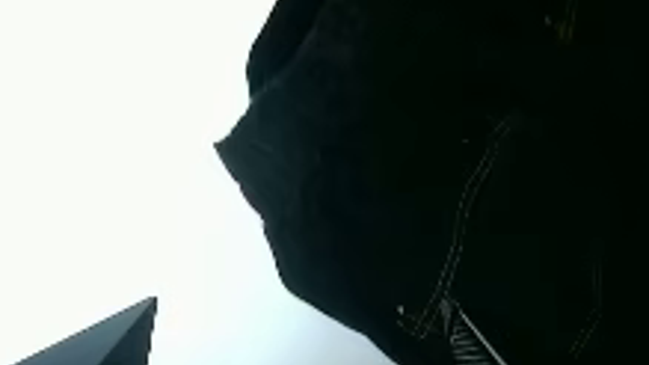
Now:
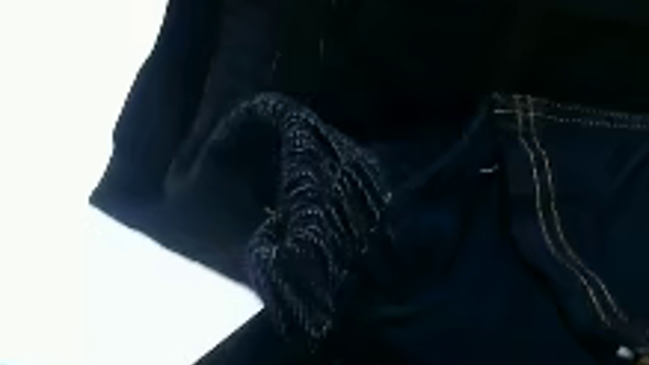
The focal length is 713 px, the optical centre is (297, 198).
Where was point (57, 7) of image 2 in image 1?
[127, 272]
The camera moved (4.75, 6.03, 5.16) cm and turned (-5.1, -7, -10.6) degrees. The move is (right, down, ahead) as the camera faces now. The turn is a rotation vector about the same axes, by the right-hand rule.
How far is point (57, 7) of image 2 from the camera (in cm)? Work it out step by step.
In image 1: (127, 272)
Lens distortion: small
With the camera's turn undone = (127, 272) rotated by (5.1, 7, 10.6) degrees = (212, 184)
Parallax in y = 184 − 7 = 177 px
Pixels from centre = 184 − 198 = -14 px
Depth = (focal length × move down − pixels from centre × move ahead) / parallax = (713 × 6.03 − (-14) × 5.16) / 177 = (4299.39 − (-72.24)) / 177 = 4371.63 / 177 = 24.7 cm
